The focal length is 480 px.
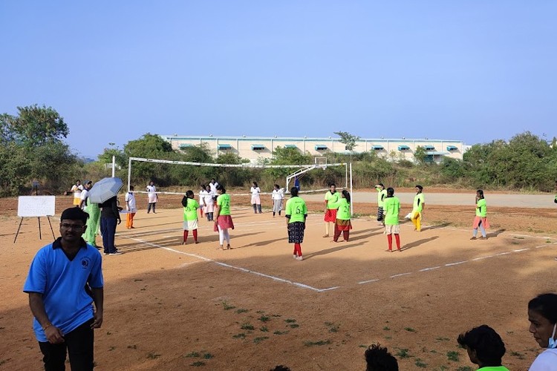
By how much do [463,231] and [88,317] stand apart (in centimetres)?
1540

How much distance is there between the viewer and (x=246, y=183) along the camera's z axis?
4275cm

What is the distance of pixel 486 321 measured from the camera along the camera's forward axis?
6.57 metres

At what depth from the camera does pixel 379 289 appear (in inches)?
331

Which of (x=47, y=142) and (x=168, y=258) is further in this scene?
(x=47, y=142)

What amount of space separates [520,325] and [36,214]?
13.4 m

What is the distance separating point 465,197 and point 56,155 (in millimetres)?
33028

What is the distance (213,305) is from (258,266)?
318 centimetres

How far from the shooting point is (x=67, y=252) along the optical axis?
3510mm

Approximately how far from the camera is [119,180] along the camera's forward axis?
449 inches

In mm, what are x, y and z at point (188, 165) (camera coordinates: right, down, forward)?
(-7795, -1700, 41344)

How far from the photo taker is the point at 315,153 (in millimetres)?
70250

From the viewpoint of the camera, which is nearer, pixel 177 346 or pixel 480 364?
pixel 480 364

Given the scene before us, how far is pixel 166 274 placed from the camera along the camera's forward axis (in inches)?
381

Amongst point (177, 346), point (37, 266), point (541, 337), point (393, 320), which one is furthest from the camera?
point (393, 320)

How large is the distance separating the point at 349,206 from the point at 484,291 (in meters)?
6.59

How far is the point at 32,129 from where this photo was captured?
4706 cm

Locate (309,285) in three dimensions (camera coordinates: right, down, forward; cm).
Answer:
(56, 181, 867)

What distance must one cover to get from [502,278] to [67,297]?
831 centimetres

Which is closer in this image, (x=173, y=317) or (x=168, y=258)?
(x=173, y=317)

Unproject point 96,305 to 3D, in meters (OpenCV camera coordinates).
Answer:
(-1.43, 0.94, 3.76)

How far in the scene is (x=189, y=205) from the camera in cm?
1330

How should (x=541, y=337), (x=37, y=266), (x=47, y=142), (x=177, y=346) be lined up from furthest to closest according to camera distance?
(x=47, y=142), (x=177, y=346), (x=37, y=266), (x=541, y=337)
